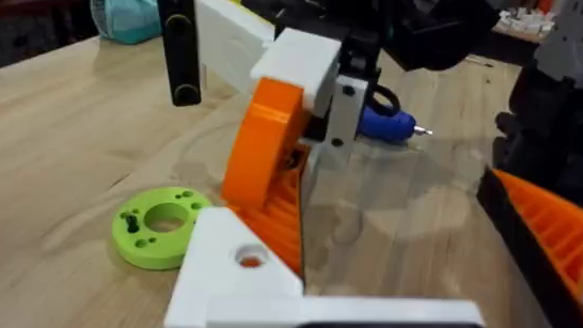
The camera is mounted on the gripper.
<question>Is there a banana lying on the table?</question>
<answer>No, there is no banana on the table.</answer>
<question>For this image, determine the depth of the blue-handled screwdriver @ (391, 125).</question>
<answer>51.0 centimetres</answer>
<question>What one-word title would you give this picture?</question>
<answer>Workbench</answer>
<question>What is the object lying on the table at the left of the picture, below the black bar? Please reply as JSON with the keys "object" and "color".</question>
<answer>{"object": "ring-shaped disc with small holes", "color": "lime green"}</answer>
